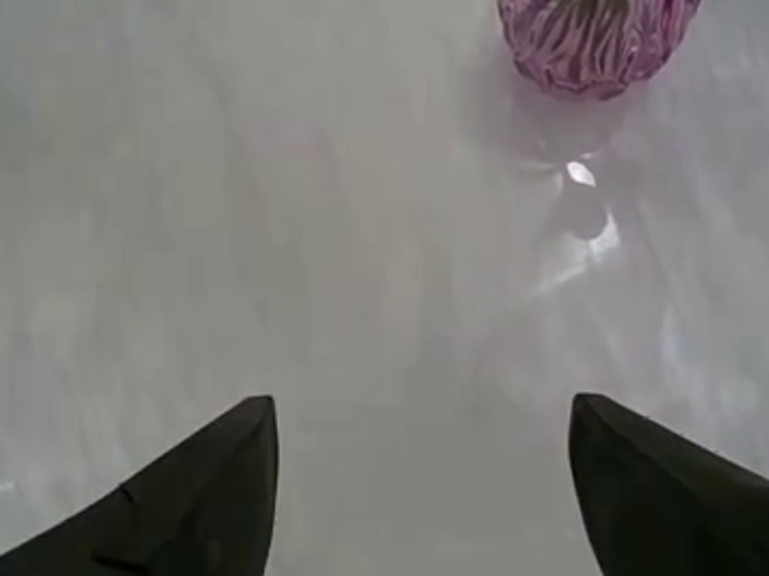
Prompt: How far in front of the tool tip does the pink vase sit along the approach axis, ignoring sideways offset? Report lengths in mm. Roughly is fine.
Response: 136 millimeters

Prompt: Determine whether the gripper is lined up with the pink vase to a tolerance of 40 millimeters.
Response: no

